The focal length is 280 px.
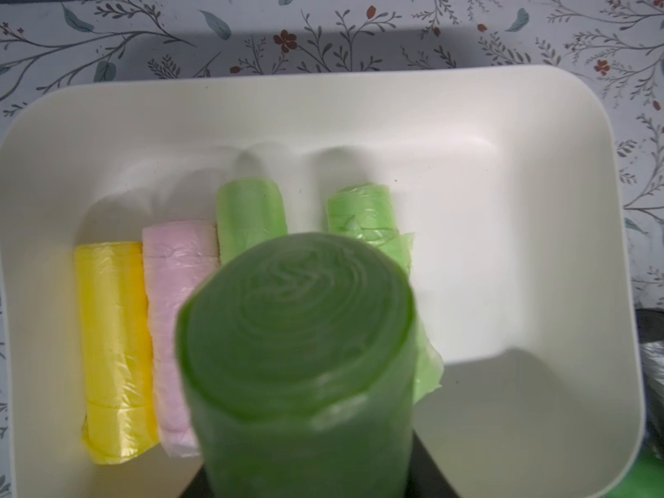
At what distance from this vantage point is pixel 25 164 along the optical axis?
147mm

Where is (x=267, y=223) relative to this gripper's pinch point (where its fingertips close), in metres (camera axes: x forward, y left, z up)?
(0.089, 0.038, 0.066)

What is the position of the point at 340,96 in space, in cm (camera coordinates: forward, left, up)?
(17.9, -0.5, 9.2)

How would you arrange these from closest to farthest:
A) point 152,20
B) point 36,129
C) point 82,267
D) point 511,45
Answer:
point 36,129 → point 82,267 → point 152,20 → point 511,45

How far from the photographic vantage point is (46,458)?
14.7 cm

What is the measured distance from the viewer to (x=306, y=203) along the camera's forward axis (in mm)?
227

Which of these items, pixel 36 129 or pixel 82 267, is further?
pixel 82 267

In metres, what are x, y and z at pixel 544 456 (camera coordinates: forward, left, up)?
(0.197, -0.142, -0.131)

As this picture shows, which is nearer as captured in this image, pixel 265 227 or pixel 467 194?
pixel 265 227

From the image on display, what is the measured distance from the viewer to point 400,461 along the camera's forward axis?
0.218ft

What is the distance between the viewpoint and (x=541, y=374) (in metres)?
0.238

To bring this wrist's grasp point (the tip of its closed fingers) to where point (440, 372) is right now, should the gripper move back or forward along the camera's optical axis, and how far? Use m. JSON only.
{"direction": "forward", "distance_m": 0.096}

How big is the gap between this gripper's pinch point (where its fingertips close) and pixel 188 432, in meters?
0.122

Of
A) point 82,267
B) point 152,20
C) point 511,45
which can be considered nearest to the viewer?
point 82,267

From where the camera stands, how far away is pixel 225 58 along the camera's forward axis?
0.225m

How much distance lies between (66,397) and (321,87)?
0.767 ft

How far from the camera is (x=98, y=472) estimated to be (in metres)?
0.174

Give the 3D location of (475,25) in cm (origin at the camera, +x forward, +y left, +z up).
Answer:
(26.1, -12.9, 19.0)

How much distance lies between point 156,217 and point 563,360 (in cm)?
32.8

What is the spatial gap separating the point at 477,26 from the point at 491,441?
1.066 ft

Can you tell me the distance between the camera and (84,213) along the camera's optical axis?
19.1cm

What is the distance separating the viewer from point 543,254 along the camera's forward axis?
0.231 meters

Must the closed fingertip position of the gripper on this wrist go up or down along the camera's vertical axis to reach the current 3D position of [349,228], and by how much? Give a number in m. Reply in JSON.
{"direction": "up", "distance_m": 0.063}

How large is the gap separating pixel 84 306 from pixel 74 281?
0.018 m

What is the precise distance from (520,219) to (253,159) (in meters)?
0.227

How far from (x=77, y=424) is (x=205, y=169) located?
180 mm

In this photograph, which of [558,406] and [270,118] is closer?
[270,118]
